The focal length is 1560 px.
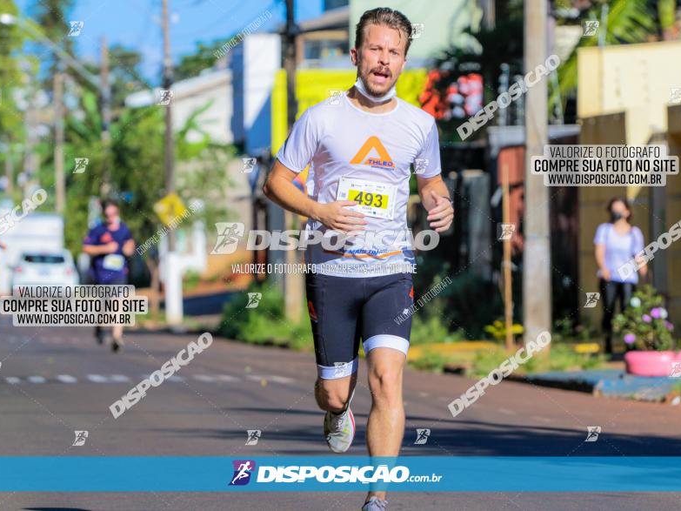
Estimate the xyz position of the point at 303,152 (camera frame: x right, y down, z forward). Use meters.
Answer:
(-0.17, -0.47, 7.11)

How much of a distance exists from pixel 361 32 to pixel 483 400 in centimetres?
853

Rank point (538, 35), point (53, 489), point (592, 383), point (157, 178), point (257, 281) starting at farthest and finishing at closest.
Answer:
point (157, 178)
point (257, 281)
point (538, 35)
point (592, 383)
point (53, 489)

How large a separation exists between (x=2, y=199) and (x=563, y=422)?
67.2 m

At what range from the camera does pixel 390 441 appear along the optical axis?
22.9 ft

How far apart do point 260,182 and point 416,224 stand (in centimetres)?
801

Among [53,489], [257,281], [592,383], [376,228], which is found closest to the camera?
[376,228]

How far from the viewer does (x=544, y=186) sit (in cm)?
1909

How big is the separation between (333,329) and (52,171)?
6589cm

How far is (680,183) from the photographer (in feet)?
65.9

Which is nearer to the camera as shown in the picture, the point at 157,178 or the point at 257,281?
the point at 257,281

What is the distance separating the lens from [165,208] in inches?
1311

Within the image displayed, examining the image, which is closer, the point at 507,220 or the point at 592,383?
the point at 592,383

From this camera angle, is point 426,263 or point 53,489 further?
point 426,263

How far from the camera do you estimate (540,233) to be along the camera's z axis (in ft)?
63.1

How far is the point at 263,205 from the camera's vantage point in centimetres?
3912

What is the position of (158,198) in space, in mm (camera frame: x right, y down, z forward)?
(-5177, -1635, 44482)

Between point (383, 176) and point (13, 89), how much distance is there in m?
70.3

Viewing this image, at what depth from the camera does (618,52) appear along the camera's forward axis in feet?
75.5

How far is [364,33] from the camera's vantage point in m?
7.10

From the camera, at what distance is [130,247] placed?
65.3 ft

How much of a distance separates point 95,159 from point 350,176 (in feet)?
128

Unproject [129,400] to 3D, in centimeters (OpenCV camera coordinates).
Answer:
(-201, 138, 1484)
